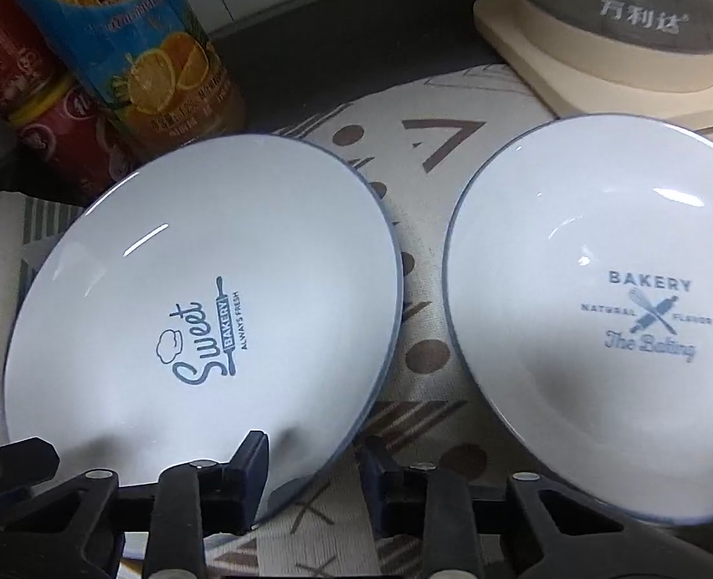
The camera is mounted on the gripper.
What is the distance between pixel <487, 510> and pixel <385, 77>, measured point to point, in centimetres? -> 26.1
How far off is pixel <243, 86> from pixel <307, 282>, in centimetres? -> 16.7
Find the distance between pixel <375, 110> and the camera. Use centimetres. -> 26.6
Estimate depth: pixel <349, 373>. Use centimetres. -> 17.1
